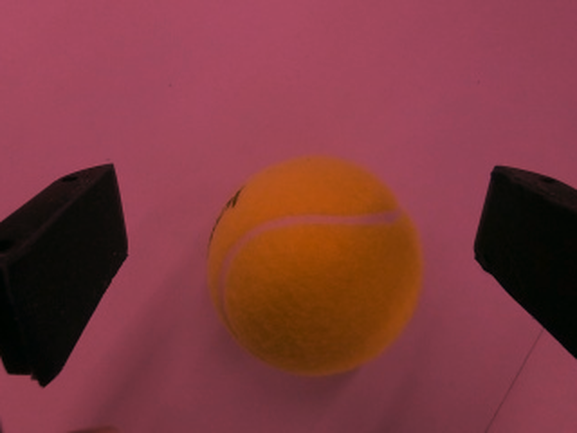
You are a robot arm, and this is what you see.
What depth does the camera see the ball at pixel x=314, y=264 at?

Roughly 9.4 cm

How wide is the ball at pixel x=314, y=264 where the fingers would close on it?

Roughly 5.8 cm

